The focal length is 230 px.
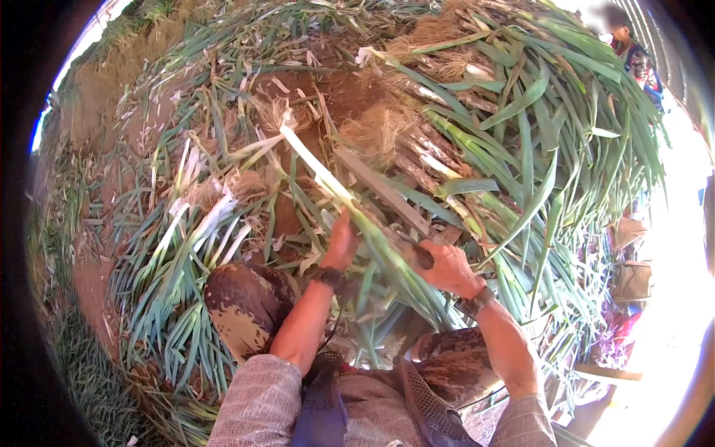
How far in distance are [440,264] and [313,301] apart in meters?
0.249

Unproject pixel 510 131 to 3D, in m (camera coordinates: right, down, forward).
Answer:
(0.382, -0.267, 0.513)

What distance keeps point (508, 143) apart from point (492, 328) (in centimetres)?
47.3

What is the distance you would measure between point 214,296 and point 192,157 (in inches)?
27.76

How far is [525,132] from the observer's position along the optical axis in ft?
1.298

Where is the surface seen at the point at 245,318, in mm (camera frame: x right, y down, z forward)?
(-205, 147, 304)

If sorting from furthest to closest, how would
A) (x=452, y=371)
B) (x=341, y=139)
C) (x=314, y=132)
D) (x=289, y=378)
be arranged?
(x=314, y=132) → (x=341, y=139) → (x=452, y=371) → (x=289, y=378)

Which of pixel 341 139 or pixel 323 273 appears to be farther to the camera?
pixel 341 139

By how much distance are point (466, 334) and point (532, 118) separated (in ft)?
1.835

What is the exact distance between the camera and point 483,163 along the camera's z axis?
49.7cm

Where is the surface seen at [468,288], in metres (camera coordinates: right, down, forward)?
(0.174, 0.113, 0.385)

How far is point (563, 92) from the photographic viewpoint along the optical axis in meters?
0.320

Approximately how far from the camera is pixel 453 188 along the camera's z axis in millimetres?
496

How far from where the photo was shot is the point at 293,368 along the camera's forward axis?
285 millimetres

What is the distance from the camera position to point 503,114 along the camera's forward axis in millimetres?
413

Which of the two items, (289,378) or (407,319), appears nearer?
(289,378)

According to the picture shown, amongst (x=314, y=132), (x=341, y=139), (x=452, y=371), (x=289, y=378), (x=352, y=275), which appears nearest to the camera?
(x=289, y=378)

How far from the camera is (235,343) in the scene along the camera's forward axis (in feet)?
0.982

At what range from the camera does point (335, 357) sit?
0.418m

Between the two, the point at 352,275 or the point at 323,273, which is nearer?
the point at 323,273

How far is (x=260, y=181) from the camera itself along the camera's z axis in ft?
2.546

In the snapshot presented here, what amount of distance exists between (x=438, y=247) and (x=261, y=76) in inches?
44.58

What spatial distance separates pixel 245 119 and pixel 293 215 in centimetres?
49.3
